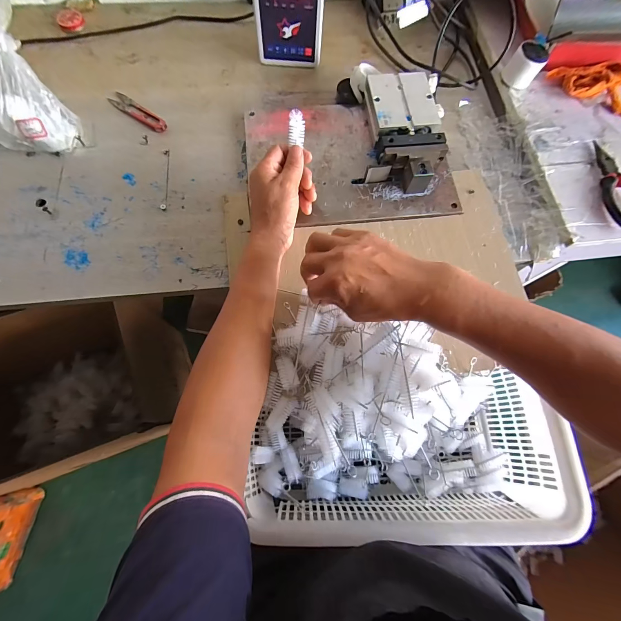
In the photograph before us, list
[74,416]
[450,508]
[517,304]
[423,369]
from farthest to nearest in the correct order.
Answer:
[74,416] → [450,508] → [423,369] → [517,304]

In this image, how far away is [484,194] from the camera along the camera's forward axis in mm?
485

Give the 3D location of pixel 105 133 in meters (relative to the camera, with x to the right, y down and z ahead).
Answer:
(-0.337, -0.290, 0.504)

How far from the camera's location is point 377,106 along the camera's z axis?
47.7cm

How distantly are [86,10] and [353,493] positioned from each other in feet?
3.222

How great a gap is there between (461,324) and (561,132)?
1.674ft

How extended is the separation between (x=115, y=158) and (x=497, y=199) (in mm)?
612

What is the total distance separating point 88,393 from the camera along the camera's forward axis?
2.609ft

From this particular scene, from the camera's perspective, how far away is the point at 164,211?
464 millimetres

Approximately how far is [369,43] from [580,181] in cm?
46.2

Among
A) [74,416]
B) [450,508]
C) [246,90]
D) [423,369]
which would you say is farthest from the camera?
[74,416]

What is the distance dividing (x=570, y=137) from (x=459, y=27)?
31.9cm

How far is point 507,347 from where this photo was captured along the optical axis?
0.259 m

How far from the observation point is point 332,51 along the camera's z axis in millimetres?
583

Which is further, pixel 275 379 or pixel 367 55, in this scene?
pixel 367 55

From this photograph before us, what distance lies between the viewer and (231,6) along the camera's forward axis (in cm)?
62.0

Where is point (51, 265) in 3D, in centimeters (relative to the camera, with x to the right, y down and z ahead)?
(-36.3, -6.3, 43.0)

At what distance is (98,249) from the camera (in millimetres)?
441

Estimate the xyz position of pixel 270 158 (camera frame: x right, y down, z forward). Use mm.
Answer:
(-51, -196, 394)

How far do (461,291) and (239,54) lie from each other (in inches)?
24.33

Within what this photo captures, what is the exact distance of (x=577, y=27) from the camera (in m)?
0.503

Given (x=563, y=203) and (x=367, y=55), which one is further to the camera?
(x=367, y=55)

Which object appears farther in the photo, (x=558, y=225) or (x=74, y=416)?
(x=74, y=416)
